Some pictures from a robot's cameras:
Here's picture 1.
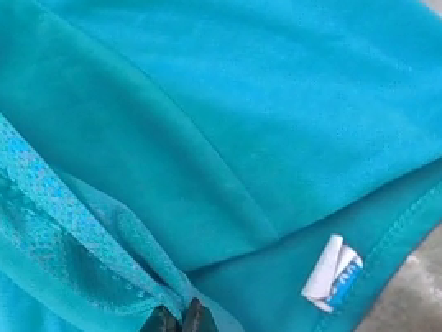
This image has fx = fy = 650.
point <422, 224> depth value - 0.250 m.
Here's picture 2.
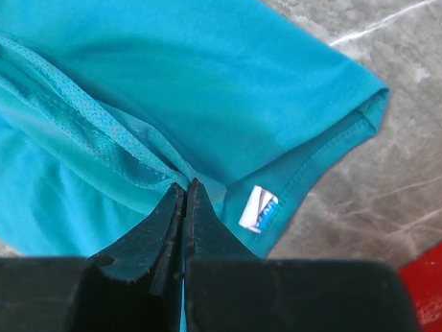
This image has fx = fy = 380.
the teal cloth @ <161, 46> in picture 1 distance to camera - 0.246 m.
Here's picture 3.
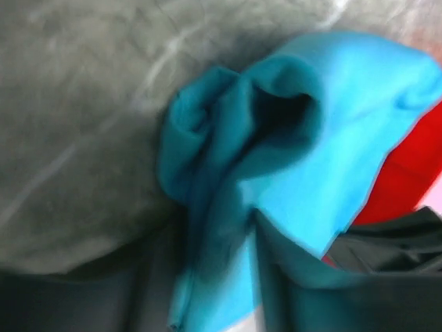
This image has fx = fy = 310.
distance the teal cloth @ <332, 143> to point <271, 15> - 0.081 m.
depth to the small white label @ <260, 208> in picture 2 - 0.225 m.
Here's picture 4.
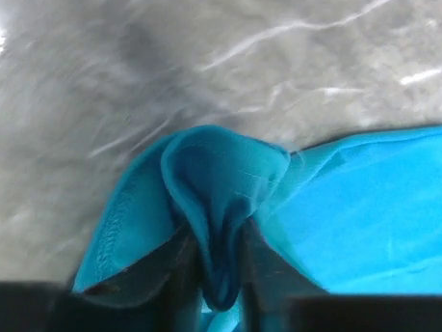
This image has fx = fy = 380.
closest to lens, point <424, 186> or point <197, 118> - Point <197, 118>.
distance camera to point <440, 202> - 0.246 m.
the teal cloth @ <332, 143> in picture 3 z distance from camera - 0.173 m.
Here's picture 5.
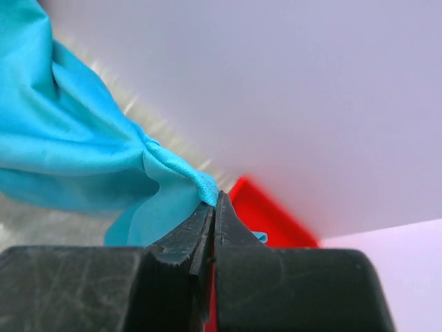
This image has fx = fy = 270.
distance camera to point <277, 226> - 0.737 m.
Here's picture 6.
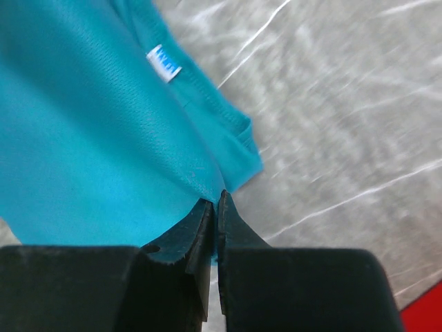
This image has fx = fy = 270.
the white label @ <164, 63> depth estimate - 0.214 m.
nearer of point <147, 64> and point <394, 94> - Point <147, 64>.
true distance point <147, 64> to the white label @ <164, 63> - 0.027 m.
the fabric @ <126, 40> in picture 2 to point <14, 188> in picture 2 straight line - 0.114 m.
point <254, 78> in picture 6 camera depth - 0.227 m.
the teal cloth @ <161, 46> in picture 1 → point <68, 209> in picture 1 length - 0.104 m.
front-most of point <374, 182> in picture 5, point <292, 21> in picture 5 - Point <292, 21> in picture 5.
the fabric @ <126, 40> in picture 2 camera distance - 0.208 m.
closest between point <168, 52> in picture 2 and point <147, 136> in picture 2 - Point <147, 136> in picture 2.
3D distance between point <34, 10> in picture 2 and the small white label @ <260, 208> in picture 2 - 0.174 m.
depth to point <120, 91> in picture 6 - 0.173 m.
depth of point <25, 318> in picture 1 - 0.226 m.
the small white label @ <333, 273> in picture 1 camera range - 0.244 m.
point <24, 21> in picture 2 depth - 0.207 m.
